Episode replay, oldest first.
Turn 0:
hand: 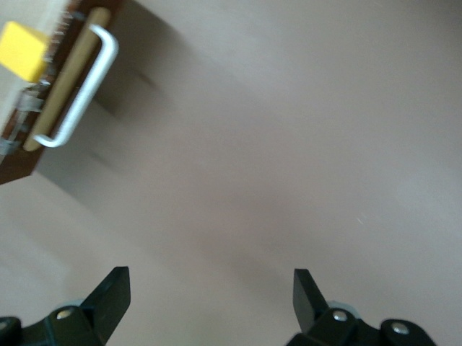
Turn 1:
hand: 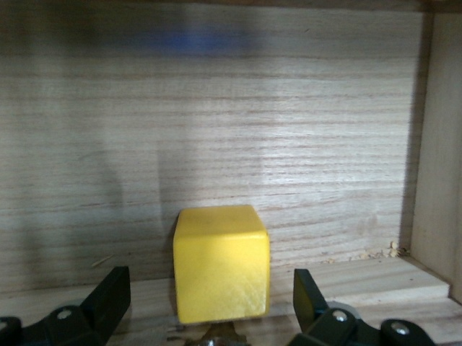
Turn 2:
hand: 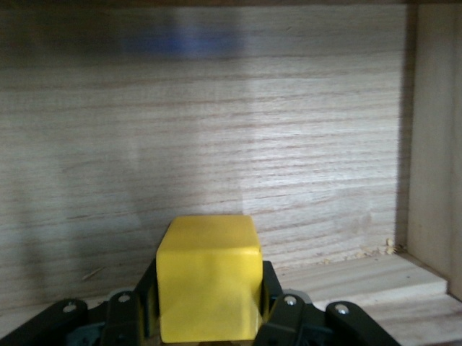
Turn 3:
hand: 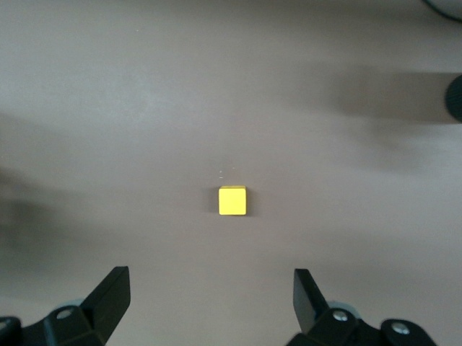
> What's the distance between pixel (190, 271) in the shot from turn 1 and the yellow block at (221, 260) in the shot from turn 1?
1.7 cm
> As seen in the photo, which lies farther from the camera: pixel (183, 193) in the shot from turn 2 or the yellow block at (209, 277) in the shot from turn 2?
pixel (183, 193) in the shot from turn 2
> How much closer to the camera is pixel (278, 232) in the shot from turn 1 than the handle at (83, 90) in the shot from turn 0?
15.4 cm
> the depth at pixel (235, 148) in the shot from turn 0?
48.0 cm
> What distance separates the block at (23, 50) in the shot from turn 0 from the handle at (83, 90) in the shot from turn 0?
7.2 cm
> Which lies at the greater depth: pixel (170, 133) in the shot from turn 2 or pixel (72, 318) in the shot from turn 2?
pixel (170, 133) in the shot from turn 2
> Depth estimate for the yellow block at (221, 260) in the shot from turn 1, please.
14.4 cm
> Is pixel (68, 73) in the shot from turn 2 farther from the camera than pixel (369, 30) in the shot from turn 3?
no
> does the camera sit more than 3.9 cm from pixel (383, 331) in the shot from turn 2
yes
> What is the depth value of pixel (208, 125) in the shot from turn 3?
56.2 cm
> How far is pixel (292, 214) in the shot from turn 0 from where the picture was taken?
49.1 cm
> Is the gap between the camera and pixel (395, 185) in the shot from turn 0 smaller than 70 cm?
yes
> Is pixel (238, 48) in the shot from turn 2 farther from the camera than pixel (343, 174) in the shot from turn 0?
no
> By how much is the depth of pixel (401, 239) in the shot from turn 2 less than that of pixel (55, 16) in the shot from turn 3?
36.2 cm
